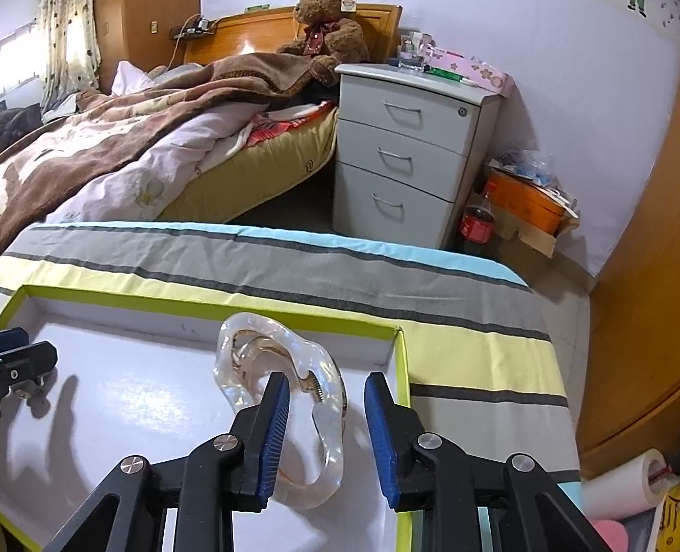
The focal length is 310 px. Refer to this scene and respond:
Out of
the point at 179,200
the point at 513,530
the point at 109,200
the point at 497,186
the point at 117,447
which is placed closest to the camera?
the point at 513,530

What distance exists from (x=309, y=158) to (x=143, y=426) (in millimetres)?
839

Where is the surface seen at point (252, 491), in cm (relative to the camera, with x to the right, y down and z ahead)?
(-2.0, 5.0, 5.9)

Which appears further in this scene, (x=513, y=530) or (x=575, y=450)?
(x=575, y=450)

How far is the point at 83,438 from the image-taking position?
11.0 cm

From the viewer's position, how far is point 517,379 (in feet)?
0.547

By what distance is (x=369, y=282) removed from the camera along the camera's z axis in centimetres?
21.7

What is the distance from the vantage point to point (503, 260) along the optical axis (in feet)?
3.249

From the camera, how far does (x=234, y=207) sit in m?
0.728

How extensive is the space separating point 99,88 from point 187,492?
2853 mm

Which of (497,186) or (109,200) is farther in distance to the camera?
(497,186)

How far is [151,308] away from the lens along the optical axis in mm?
154

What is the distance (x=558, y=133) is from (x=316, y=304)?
3.780ft

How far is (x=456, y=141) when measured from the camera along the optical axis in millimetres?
688

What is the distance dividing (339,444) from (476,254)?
0.947 metres

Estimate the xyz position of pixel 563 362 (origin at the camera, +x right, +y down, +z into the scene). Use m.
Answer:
(0.697, 0.248, 0.764)

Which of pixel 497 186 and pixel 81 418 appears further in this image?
pixel 497 186

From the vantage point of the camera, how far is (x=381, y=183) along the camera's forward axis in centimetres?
88.7

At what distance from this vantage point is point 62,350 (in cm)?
14.6

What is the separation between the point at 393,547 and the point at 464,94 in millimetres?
802

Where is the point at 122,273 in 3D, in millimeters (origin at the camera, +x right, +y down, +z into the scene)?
(-171, -6, 205)

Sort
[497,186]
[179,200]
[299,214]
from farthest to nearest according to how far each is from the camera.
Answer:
[299,214] → [497,186] → [179,200]

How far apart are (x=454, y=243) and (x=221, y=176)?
712 mm
